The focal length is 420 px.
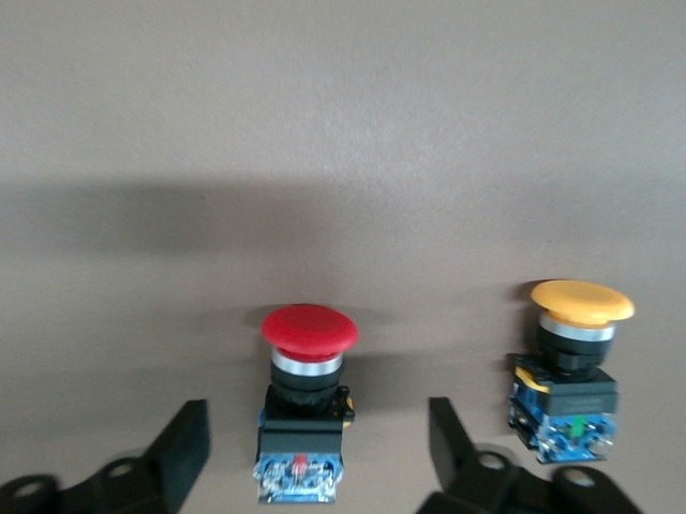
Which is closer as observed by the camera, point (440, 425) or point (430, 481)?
point (440, 425)

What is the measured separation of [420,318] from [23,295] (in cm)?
16.4

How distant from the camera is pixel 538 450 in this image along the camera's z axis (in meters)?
0.182

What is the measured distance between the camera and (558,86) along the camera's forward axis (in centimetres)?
17.4

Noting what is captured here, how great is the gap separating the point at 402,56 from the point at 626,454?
8.99 inches

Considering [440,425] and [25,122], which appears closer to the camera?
[440,425]

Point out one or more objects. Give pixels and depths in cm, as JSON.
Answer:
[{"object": "yellow button", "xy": [573, 369], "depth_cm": 17.1}, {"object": "red button", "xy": [309, 408], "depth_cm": 16.1}]

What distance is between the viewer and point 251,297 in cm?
17.6

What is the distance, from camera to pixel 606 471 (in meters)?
0.217

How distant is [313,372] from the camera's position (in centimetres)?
15.7

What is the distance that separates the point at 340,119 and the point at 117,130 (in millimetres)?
85

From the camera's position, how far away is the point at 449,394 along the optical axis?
196 mm

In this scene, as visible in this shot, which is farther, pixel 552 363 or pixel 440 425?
pixel 552 363

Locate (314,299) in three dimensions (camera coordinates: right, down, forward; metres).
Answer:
(-0.013, 0.018, 0.180)

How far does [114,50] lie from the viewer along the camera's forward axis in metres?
0.151

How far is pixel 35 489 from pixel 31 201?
0.355 ft

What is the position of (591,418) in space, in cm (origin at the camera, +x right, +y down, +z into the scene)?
(10.6, 6.9, 17.7)

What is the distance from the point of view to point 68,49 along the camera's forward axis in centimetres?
14.9
